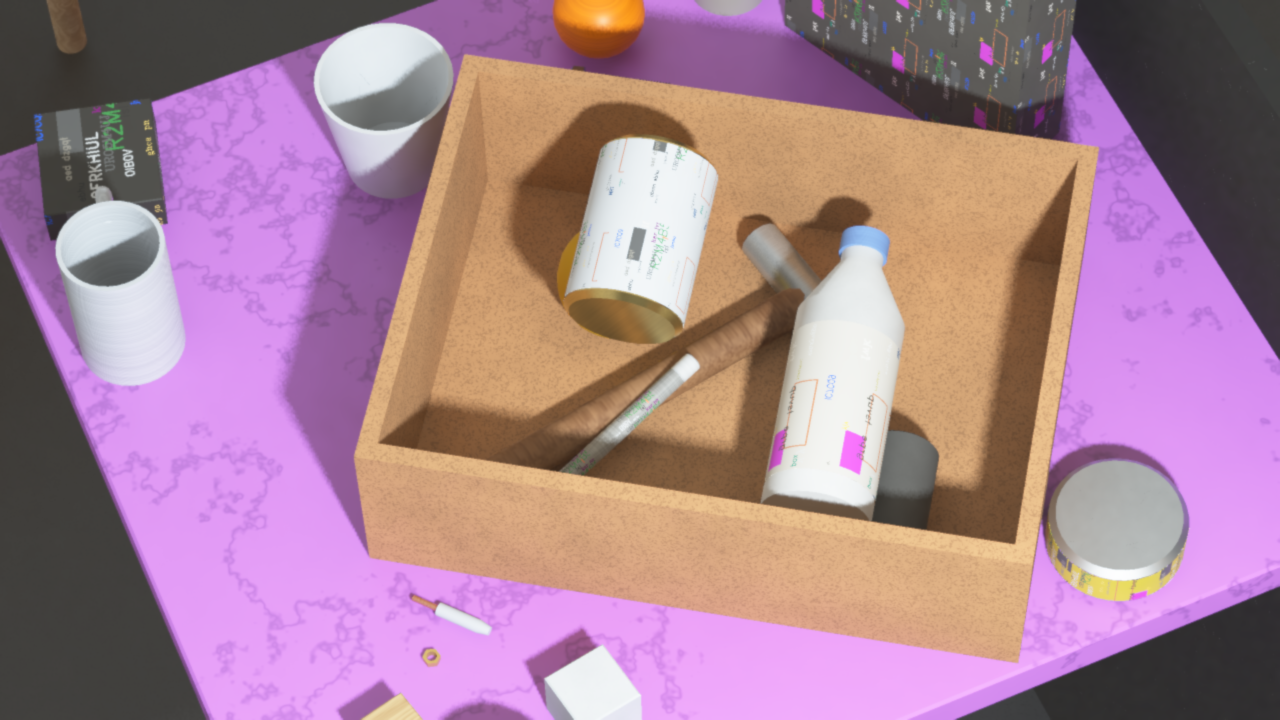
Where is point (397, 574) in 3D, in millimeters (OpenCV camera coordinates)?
(-148, 131, 2314)

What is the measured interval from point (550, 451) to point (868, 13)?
36.5 centimetres

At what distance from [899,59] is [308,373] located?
0.434 m

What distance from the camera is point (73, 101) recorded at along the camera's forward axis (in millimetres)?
3529

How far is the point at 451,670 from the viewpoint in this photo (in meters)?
2.278

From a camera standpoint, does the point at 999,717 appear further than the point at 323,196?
Yes

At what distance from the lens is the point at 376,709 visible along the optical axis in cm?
222.8

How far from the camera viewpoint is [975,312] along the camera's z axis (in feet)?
7.895

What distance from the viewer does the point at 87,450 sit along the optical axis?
3.323 meters

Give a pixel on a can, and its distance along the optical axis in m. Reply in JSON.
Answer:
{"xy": [1117, 529], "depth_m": 2.282}

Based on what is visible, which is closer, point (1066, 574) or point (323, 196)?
point (1066, 574)

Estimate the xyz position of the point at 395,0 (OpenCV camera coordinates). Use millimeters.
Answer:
(-231, -340, 3586)

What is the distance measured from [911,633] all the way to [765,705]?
3.84 inches

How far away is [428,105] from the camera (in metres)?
2.467

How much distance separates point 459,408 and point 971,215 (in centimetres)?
34.6

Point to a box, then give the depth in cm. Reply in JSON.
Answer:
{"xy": [99, 159], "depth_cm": 245.1}

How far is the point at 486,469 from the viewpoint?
2.213m

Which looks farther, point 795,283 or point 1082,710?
point 1082,710

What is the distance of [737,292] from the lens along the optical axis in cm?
241.8
